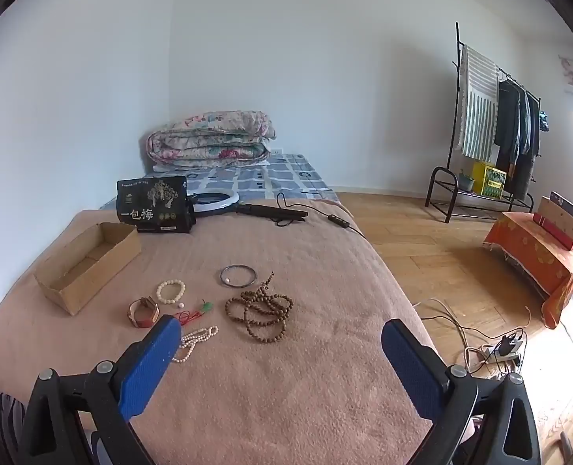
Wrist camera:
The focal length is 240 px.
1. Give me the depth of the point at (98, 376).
Looks like 53 millimeters.
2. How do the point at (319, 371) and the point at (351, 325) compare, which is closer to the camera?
That's the point at (319, 371).
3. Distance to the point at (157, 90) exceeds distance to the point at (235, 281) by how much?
Close to 817 millimeters.
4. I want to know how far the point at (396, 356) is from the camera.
It's about 87 millimeters away.
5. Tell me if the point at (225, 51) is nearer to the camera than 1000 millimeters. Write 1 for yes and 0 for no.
0
